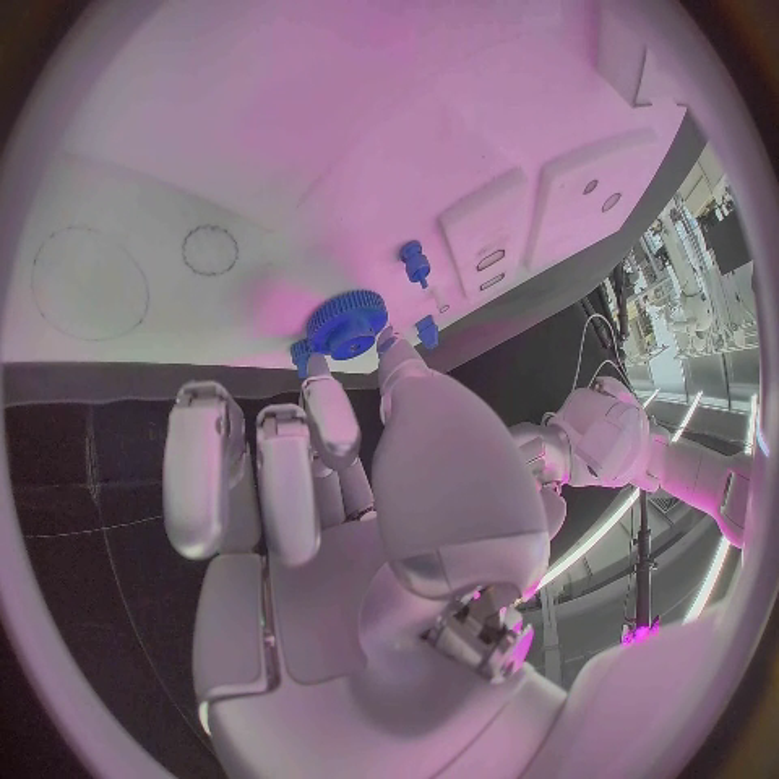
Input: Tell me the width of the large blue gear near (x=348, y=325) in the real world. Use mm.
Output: about 56 mm
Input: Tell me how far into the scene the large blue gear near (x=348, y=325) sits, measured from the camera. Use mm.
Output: about 145 mm
